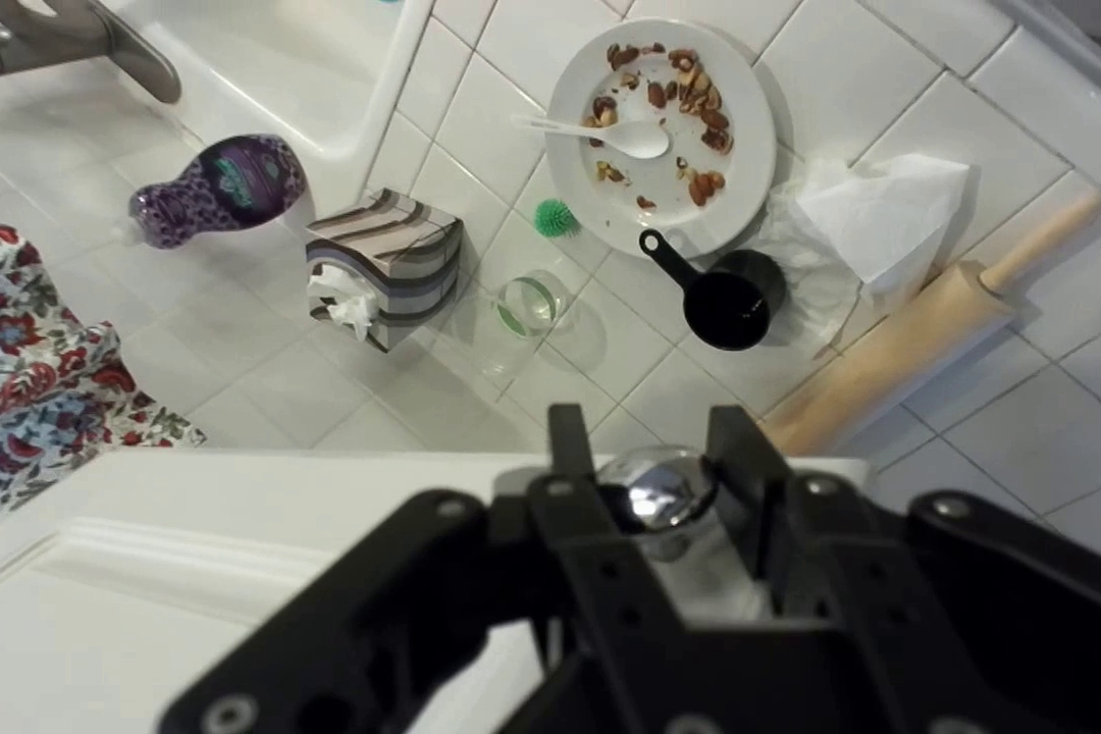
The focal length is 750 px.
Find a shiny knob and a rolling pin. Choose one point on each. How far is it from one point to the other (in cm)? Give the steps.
Shiny knob: at (659, 488), depth ≈ 18.1 cm
Rolling pin: at (903, 353), depth ≈ 60.0 cm
Difference across the image ≈ 28.0 cm
Depth difference = 60.0 - 18.1 = 41.9 cm
Straight-line distance = √(difference across the image² + depth difference²) = √(28.0² + 41.9²) = 50.4 cm
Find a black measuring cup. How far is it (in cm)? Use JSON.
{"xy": [726, 311], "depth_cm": 65.3}
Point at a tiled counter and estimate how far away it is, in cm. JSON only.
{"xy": [854, 81], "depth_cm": 57.1}
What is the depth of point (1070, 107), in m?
0.514
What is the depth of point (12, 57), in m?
0.870
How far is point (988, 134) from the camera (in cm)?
54.4
